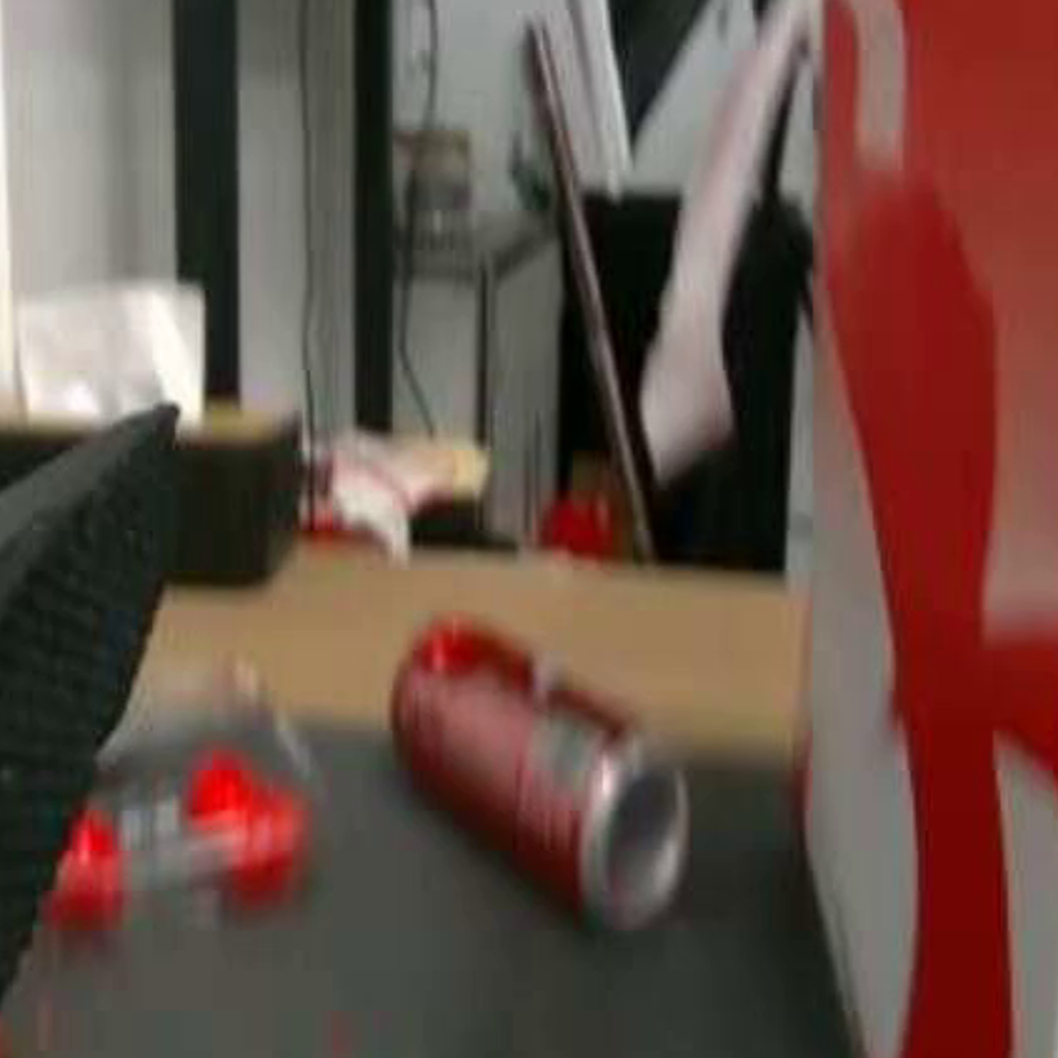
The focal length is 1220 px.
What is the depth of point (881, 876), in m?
0.311
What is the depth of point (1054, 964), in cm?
22.6
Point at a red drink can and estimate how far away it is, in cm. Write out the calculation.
Location: (536, 764)
Endpoints: (400, 663), (680, 879)
Apparent span = √((680 - 400)² + (879 - 663)²) = 354 px
Actual span ≈ 14.6 cm
Distance from the camera = focal length · actual span / apparent span = 1220 · 14.6 / 354 = 50.3 cm
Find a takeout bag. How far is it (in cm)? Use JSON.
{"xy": [1021, 488], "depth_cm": 23.8}
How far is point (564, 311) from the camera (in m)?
2.852
